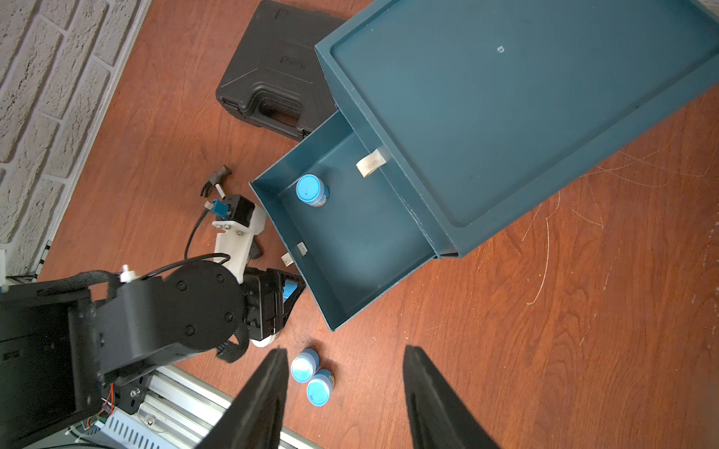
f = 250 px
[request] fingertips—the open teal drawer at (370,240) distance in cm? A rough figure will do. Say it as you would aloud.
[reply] twenty-five centimetres
